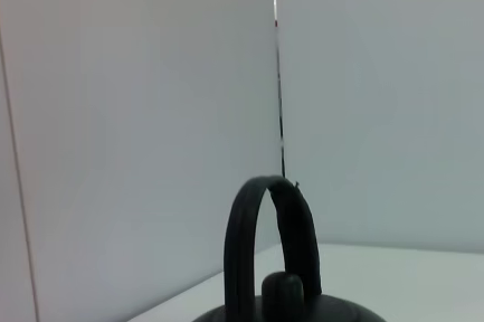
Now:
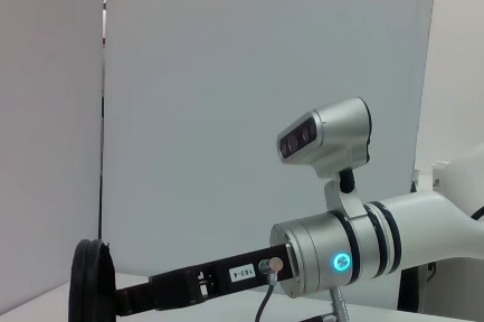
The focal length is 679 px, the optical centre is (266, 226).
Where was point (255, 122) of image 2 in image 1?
[447, 59]
